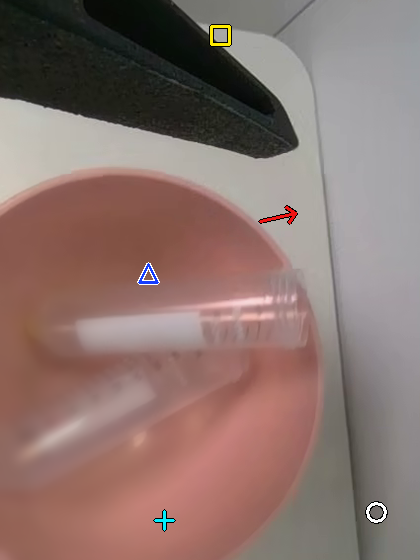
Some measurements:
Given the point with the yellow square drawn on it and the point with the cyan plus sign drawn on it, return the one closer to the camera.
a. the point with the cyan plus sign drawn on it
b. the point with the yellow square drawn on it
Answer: a
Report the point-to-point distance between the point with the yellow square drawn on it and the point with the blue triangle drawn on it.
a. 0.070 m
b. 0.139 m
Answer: b
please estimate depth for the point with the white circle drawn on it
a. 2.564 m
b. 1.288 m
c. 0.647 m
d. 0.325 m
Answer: d
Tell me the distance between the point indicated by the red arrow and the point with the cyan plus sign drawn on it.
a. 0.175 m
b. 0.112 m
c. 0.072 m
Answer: a
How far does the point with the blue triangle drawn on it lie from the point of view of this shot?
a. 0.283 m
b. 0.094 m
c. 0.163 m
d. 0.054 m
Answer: a
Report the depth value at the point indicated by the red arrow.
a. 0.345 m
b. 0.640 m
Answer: a
